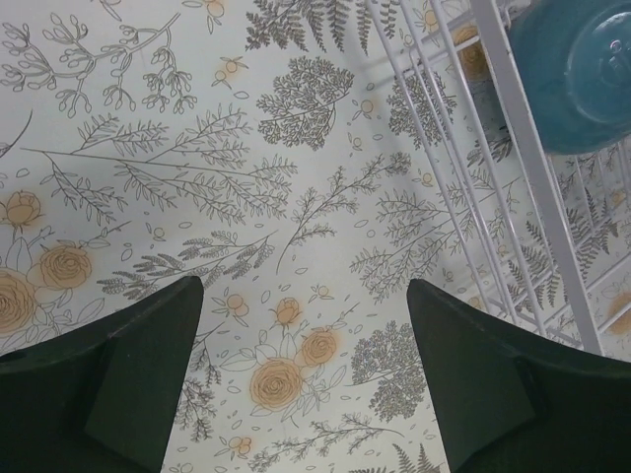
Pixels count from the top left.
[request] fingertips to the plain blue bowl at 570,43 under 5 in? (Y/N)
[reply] N.
